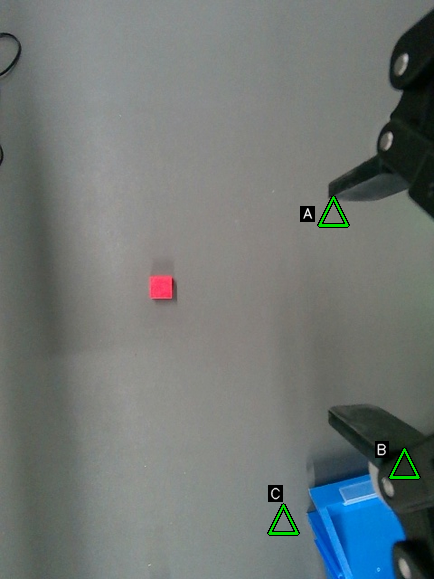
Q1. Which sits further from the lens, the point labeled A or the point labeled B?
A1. The point labeled A

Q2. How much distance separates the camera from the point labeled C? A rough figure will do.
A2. 25 inches

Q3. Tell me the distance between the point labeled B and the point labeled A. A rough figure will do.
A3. 24 inches

